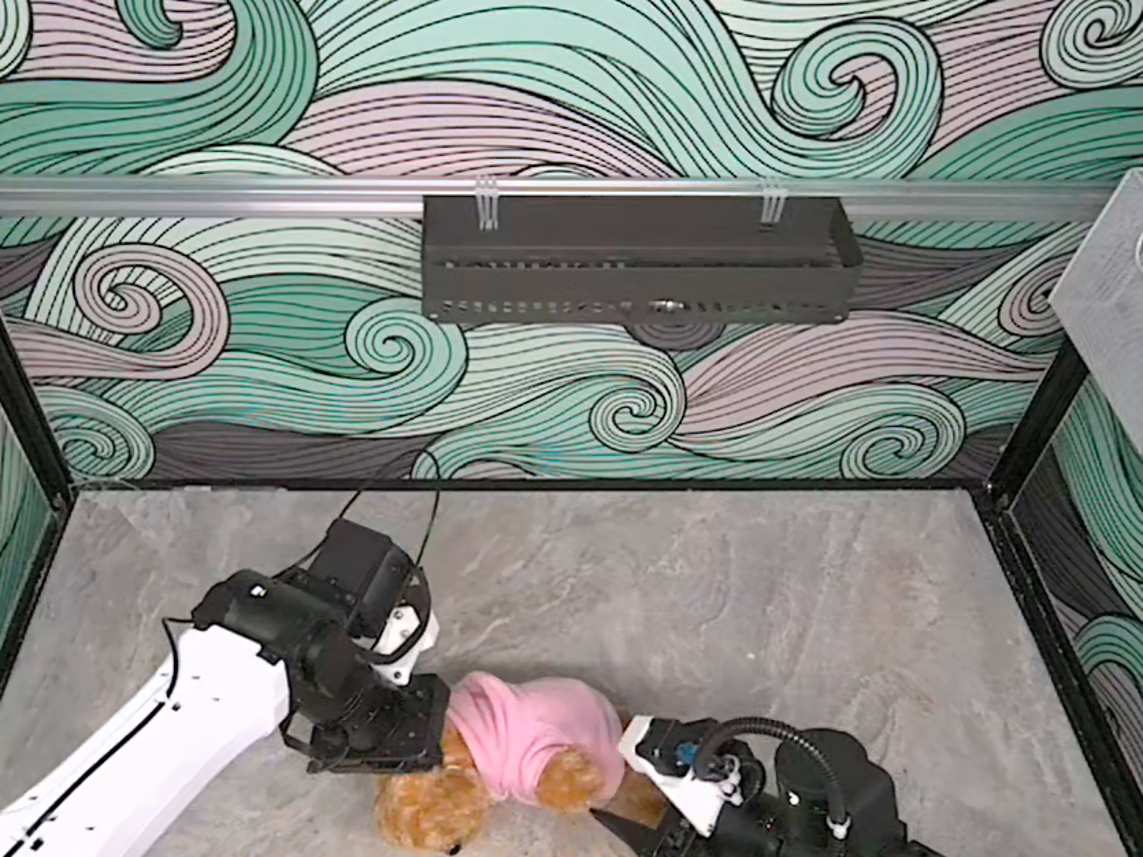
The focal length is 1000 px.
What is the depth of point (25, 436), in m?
1.181
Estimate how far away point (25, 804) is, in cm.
46.8
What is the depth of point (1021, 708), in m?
1.033
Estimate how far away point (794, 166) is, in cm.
96.3
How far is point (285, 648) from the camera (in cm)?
55.6
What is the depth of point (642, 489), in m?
1.233
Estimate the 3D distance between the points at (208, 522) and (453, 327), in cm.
38.0
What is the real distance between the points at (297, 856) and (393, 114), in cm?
69.9
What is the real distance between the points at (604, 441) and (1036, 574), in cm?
54.7
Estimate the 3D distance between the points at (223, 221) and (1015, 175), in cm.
78.4
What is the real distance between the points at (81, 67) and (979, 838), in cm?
108.4
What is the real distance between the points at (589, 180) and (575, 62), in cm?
11.6
